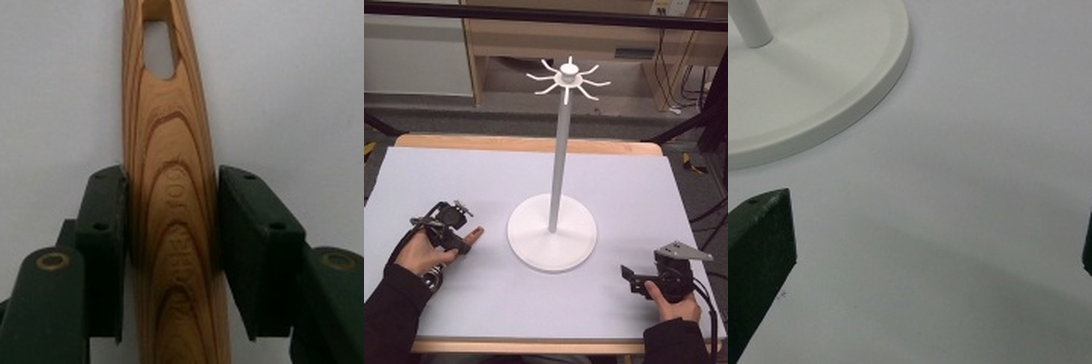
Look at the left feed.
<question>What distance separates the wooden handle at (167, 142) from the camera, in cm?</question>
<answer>8.8 centimeters.</answer>
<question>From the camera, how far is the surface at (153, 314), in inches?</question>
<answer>3.3 inches.</answer>
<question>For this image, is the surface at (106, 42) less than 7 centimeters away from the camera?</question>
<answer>Nope.</answer>
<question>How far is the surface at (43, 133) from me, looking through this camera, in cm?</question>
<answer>10.3 centimeters.</answer>
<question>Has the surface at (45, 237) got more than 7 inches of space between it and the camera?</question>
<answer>Nope.</answer>
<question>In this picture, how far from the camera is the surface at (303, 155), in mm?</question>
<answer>113 millimeters.</answer>
